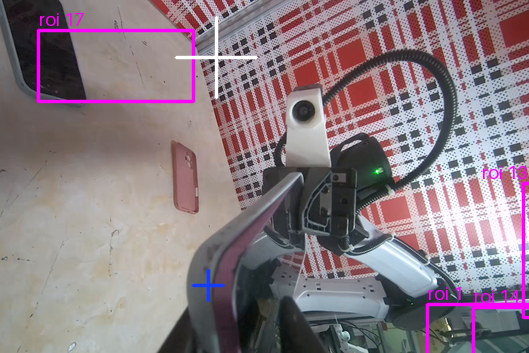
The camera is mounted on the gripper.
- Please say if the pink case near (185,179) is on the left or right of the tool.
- left
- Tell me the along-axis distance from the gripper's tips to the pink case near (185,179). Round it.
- 39 cm
